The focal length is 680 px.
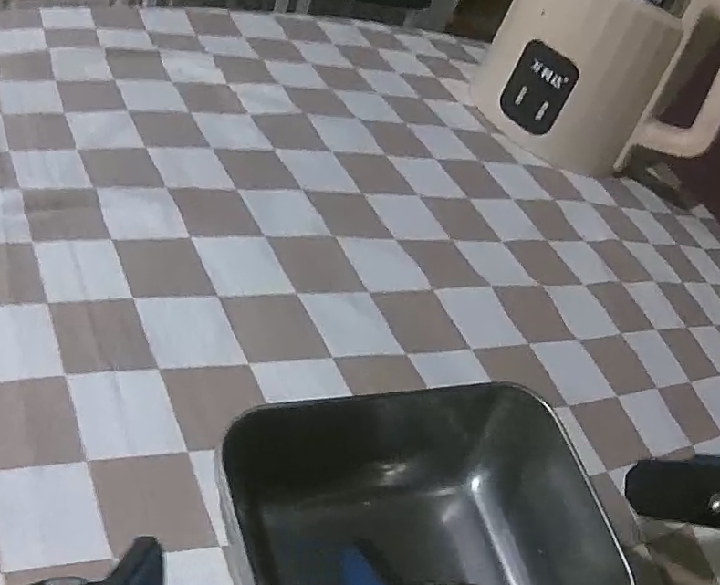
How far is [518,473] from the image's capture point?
0.768ft

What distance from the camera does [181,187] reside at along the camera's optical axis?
1.150ft

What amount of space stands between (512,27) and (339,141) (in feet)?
0.612

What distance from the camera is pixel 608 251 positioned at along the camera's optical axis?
1.482 feet

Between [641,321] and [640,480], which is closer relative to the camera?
[640,480]

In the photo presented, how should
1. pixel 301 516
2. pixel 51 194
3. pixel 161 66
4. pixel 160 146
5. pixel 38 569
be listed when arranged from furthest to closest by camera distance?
pixel 161 66 > pixel 160 146 > pixel 51 194 > pixel 301 516 > pixel 38 569

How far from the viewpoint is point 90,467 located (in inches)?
8.87

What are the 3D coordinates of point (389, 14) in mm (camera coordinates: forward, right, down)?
(1935, 109, -839)

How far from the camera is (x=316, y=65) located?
0.502 metres

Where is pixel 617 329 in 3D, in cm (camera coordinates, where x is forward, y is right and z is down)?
(39.2, 15.6, 1.8)

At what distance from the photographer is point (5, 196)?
305 millimetres

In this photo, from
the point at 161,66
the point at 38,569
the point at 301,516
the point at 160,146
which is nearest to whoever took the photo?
the point at 38,569

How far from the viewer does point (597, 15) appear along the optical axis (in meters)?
0.440

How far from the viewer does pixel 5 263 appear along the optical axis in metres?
0.277

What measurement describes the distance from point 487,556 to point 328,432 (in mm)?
77

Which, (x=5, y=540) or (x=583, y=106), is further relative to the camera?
(x=583, y=106)

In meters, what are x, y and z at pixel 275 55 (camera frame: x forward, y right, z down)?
(0.494, -0.059, -0.181)

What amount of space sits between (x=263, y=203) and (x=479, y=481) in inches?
7.60

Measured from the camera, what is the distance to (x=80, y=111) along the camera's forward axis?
372mm

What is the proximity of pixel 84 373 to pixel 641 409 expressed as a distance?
0.284 meters

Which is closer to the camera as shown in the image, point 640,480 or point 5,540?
point 5,540

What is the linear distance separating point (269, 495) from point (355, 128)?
291mm

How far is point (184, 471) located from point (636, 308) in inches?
12.08
